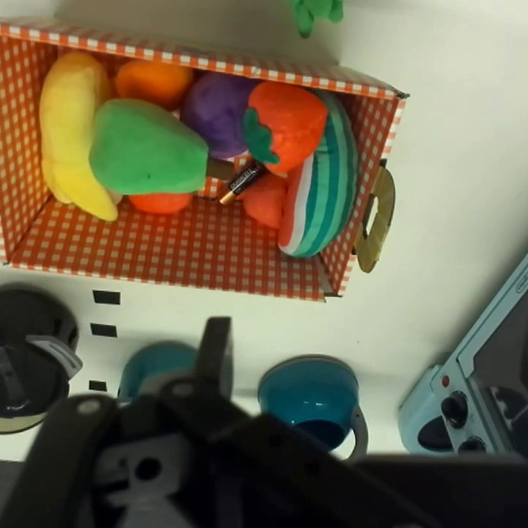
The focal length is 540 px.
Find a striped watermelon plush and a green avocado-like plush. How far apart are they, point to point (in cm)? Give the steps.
Striped watermelon plush: pixel (323, 180), depth ≈ 37.0 cm
Green avocado-like plush: pixel (149, 151), depth ≈ 34.6 cm
Offset across the image ≈ 11.5 cm
Depth offset = 37.0 − 34.6 = 2.4 cm
Distance = √(offset across the image² + depth offset²) = √(11.5² + 2.4²) = 11.7 cm
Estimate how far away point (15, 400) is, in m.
0.507
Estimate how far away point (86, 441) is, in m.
0.097
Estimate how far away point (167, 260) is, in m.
0.435
